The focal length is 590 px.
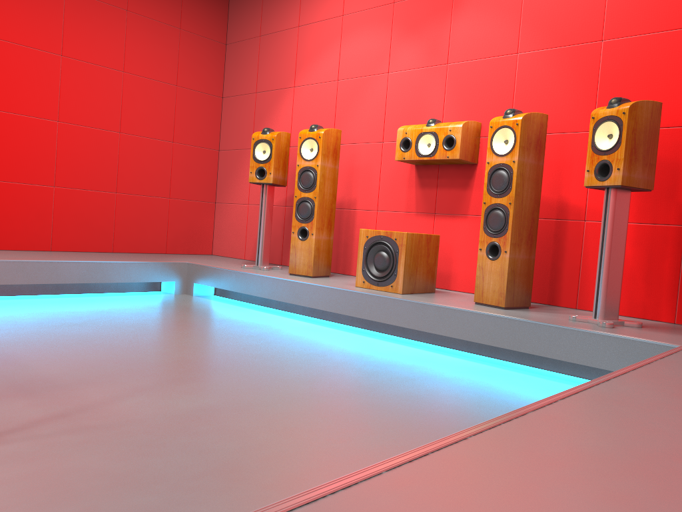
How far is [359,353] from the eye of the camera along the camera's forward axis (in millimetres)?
2909

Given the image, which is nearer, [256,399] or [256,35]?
[256,399]

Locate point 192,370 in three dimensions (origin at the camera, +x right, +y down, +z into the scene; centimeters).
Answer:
(-59, 45, 234)

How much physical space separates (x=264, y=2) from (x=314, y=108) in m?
1.23

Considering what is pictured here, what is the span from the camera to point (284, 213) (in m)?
5.01

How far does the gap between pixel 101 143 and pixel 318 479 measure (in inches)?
163

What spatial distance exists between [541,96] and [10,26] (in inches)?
146

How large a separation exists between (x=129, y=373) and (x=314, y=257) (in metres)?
1.96

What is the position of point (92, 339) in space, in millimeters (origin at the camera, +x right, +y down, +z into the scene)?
(-1162, 387, 2758)

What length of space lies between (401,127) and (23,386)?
2764mm

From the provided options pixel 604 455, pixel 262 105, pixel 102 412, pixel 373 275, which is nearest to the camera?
pixel 604 455

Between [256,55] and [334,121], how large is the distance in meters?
1.22

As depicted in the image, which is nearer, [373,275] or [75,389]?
[75,389]

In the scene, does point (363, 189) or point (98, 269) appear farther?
point (363, 189)

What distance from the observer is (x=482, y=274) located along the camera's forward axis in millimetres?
3173

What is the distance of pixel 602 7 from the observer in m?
3.28

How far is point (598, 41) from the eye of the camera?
10.8 feet

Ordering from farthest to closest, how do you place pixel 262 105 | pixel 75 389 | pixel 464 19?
pixel 262 105 → pixel 464 19 → pixel 75 389

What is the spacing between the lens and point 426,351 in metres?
3.09

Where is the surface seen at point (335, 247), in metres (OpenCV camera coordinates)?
(-0.04, -0.07, 4.60)

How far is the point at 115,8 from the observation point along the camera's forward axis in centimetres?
479

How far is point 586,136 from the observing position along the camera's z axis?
3324 millimetres

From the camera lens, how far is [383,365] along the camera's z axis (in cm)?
267
